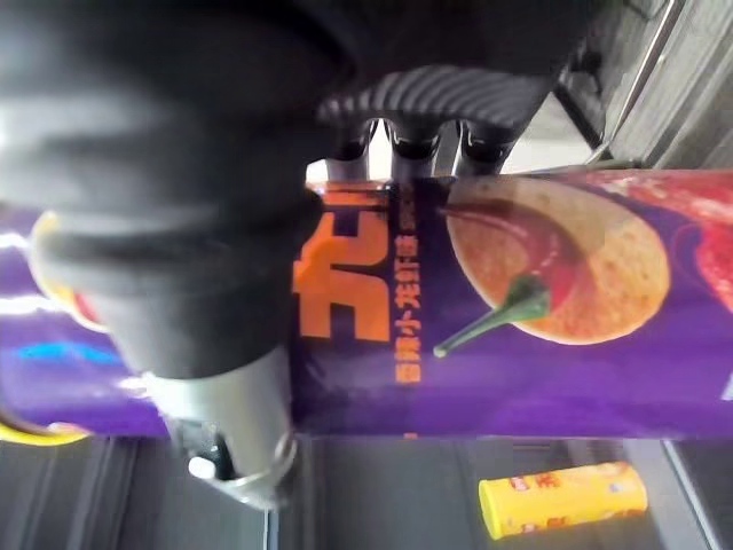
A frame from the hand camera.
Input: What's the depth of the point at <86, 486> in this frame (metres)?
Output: Maybe 0.507 metres.
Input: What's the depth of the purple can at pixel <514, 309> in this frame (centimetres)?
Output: The purple can at pixel <514, 309> sits about 8.1 centimetres away.
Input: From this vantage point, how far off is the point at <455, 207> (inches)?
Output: Roughly 3.6 inches from the viewpoint.
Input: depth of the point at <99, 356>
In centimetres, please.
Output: Depth: 8.4 centimetres.
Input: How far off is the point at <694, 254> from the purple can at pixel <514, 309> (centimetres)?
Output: Looks like 4.5 centimetres.
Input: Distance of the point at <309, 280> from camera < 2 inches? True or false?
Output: False.
